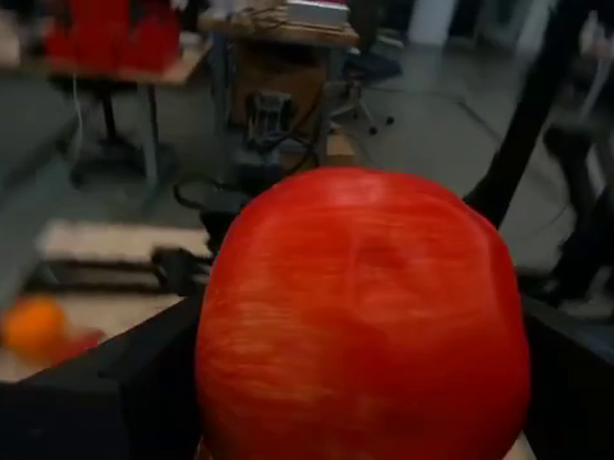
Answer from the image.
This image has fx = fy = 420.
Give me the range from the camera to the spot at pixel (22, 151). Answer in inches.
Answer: 117.9 in from the camera.
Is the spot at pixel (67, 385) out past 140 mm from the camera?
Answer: Nope.
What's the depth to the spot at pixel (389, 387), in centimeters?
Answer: Somewhere near 7.0 cm.
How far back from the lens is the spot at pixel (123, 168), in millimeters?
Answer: It's about 2863 mm away.
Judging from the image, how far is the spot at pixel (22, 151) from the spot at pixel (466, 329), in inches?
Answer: That's roughly 142.0 in.
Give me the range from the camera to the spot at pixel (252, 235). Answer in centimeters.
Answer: Close to 8.3 cm.
